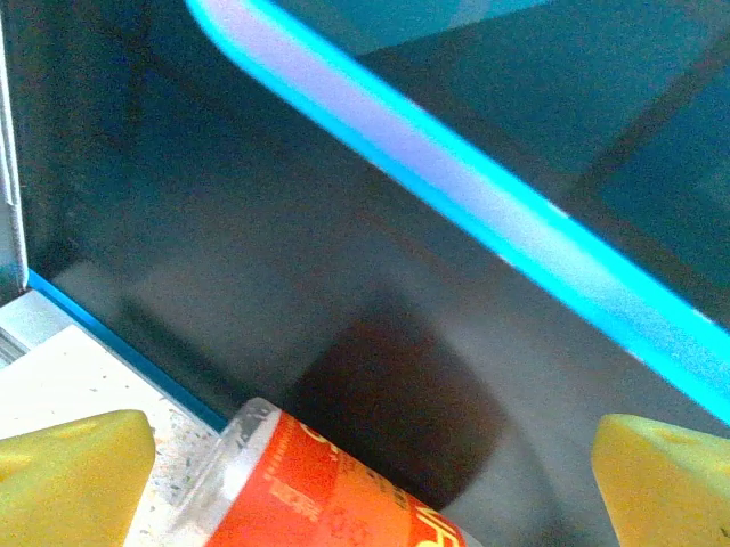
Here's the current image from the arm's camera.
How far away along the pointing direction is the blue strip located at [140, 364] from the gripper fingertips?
8.8 centimeters
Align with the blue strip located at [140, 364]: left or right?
left
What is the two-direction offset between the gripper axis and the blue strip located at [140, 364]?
left: 10.3 centimeters / down: 5.3 centimeters
